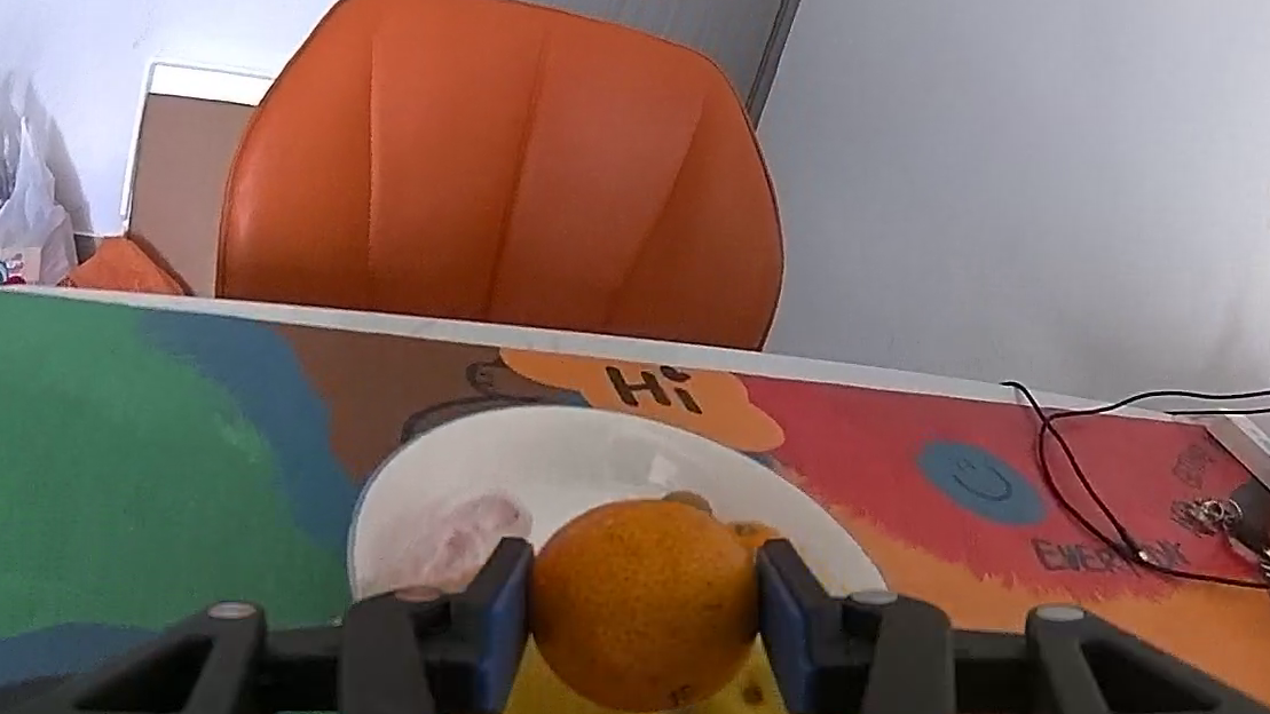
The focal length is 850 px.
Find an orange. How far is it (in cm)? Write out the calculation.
Pixel: (644, 593)
Opposite edges: (643, 500), (643, 712)
Apparent span = 712 - 500 = 212 px
Physical span ≈ 3.4 cm
Depth = focal length * physical span / apparent span = 850 * 3.4 / 212 = 13.6 cm
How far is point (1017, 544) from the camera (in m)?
0.457
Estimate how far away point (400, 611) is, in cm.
9.8
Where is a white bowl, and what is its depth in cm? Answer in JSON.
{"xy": [560, 459], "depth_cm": 35.2}
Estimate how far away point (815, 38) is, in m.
1.796
